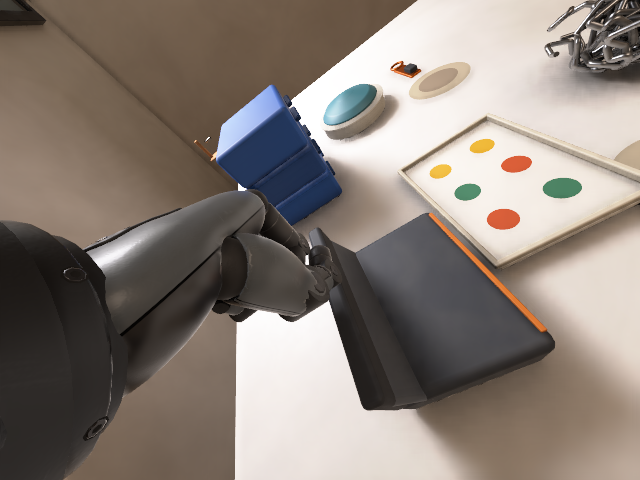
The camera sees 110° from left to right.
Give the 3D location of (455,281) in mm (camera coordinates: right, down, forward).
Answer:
(116, 36, 193)

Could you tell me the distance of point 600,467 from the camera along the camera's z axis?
14.3 cm

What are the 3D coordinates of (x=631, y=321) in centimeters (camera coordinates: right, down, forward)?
(23.2, 6.1, 16.7)

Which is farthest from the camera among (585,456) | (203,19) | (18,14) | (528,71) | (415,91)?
(203,19)

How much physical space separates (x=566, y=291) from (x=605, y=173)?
12.9 centimetres

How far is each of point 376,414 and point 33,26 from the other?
7.024ft

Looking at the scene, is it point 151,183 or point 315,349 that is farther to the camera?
point 151,183

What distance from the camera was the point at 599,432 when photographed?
0.149 m

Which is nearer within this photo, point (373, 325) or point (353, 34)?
point (373, 325)

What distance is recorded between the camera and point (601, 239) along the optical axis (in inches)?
7.89

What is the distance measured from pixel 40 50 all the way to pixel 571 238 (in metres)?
2.032

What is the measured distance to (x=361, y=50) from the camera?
2.540ft

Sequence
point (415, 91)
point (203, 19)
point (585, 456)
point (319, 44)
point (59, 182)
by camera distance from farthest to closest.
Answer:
point (319, 44), point (203, 19), point (59, 182), point (415, 91), point (585, 456)

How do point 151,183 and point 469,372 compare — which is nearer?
point 469,372

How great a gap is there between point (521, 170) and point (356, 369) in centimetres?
29.3

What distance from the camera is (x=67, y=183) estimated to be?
872 mm

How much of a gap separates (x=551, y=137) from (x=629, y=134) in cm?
6.2

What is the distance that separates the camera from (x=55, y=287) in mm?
41

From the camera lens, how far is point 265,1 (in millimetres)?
1401

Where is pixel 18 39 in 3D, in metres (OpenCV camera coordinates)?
(-1.363, -0.906, 1.018)

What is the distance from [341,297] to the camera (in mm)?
166

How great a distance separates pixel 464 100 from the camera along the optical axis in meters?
0.385

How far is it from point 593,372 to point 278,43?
2.062 m
